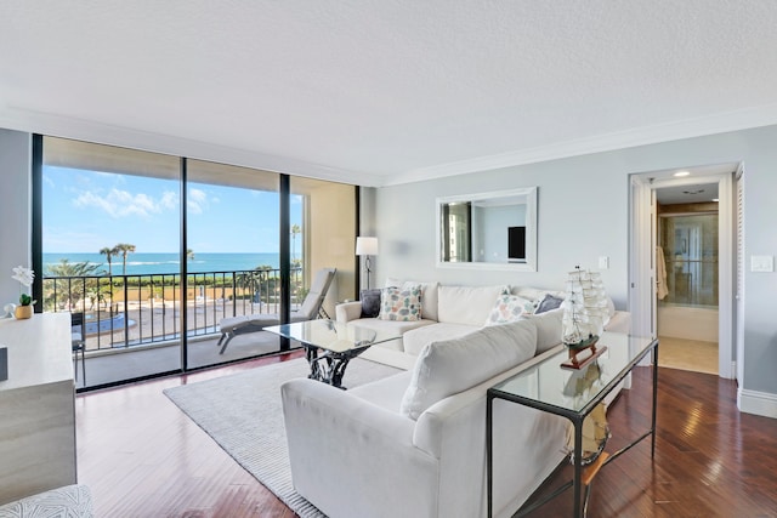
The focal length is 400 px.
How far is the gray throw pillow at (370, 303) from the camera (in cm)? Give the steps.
Opposite edges: (370, 289), (370, 318)
Physical size ≈ 35.2 cm
Apparent size = 318 - 289 = 29 px
Distance = focal length * physical size / apparent size = 400 * 35.2 / 29 = 485.5 cm
